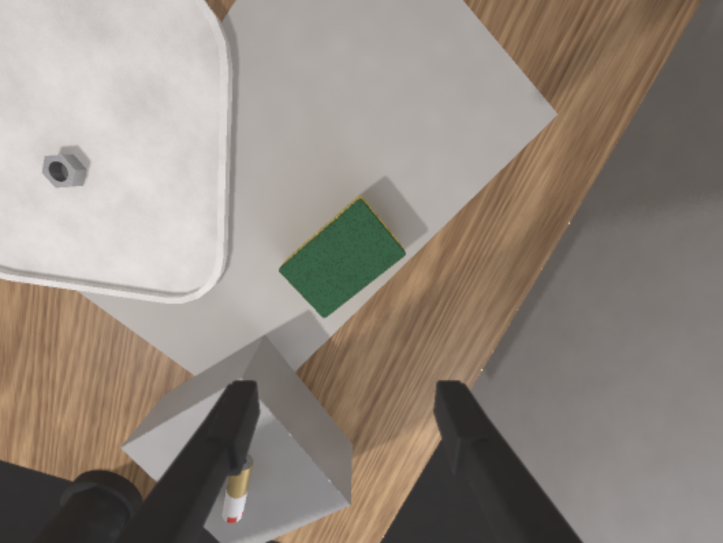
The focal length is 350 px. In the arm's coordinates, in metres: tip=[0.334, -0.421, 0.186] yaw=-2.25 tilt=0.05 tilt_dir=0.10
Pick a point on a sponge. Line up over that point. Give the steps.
Sponge: at (342, 257)
Spot straight below the gripper: (354, 258)
Offset right in the image ≈ -0.011 m
Offset up in the image ≈ 0.000 m
Image right, in the arm's axes = (cos(yaw), sin(yaw)) = (cos(-2.25), sin(-2.25)) = (-0.628, -0.778)
Image up, in the arm's axes = (-sin(yaw), cos(yaw)) = (0.778, -0.628)
Move = offset right · image right + offset up · image up = -0.011 · (-0.628, -0.778) + 0.000 · (0.778, -0.628) = (0.007, 0.009) m
New position = tip + move = (0.334, -0.421) + (0.007, 0.009) = (0.341, -0.412) m
Length of the move = √(0.007² + 0.009²) = 0.011 m
Lined up already (within 0.02 m)? 0.011 < 0.02, so yes
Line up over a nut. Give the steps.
Nut: at (56, 173)
Spot straight below the gripper: (354, 258)
Offset right in the image ≈ -0.256 m
Offset up in the image ≈ 0.067 m
Image right, in the arm's axes = (cos(yaw), sin(yaw)) = (cos(-2.25), sin(-2.25)) = (-0.628, -0.778)
Image up, in the arm's axes = (-sin(yaw), cos(yaw)) = (0.778, -0.628)
Move = offset right · image right + offset up · image up = -0.256 · (-0.628, -0.778) + 0.067 · (0.778, -0.628) = (0.213, 0.157) m
New position = tip + move = (0.334, -0.421) + (0.213, 0.157) = (0.547, -0.264) m
Length of the move = √(0.213² + 0.157²) = 0.265 m
Lined up already (within 0.02 m)? 0.265 ≥ 0.02, so no
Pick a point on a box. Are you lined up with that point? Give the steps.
Box: at (279, 450)
Spot straight below the gripper: (354, 258)
Offset right in the image ≈ -0.064 m
Offset up in the image ≈ -0.164 m
Image right, in the arm's axes = (cos(yaw), sin(yaw)) = (cos(-2.25), sin(-2.25)) = (-0.628, -0.778)
Image up, in the arm's axes = (-sin(yaw), cos(yaw)) = (0.778, -0.628)
Move = offset right · image right + offset up · image up = -0.064 · (-0.628, -0.778) + (-0.164) · (0.778, -0.628) = (-0.087, 0.153) m
New position = tip + move = (0.334, -0.421) + (-0.087, 0.153) = (0.247, -0.268) m
Length of the move = √((-0.087)² + 0.153²) = 0.176 m
Lined up (within 0.02 m)? 0.176 ≥ 0.02, so no
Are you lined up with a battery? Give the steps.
Battery: at (237, 493)
Spot straight below the gripper: (354, 258)
Offset right in the image ≈ -0.100 m
Offset up in the image ≈ -0.193 m
Image right, in the arm's axes = (cos(yaw), sin(yaw)) = (cos(-2.25), sin(-2.25)) = (-0.628, -0.778)
Image up, in the arm's axes = (-sin(yaw), cos(yaw)) = (0.778, -0.628)
Move = offset right · image right + offset up · image up = -0.100 · (-0.628, -0.778) + (-0.193) · (0.778, -0.628) = (-0.087, 0.199) m
New position = tip + move = (0.334, -0.421) + (-0.087, 0.199) = (0.247, -0.222) m
Length of the move = √((-0.087)² + 0.199²) = 0.217 m
Lined up (within 0.02 m)? 0.217 ≥ 0.02, so no
